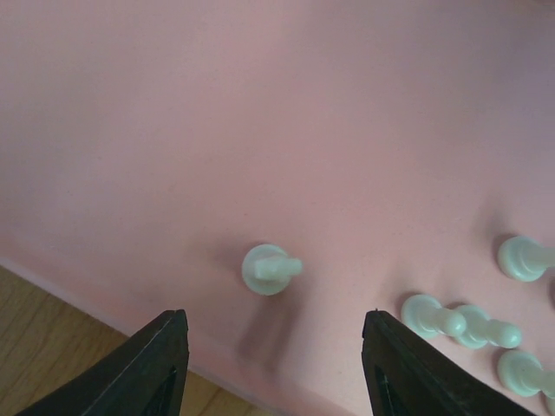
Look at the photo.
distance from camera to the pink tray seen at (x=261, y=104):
14 centimetres
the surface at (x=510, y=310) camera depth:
13 centimetres
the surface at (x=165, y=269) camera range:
12 centimetres
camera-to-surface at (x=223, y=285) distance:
12 centimetres
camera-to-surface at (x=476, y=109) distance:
15 centimetres
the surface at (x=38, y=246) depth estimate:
12 centimetres
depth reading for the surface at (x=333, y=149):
14 centimetres
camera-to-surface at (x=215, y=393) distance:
12 centimetres
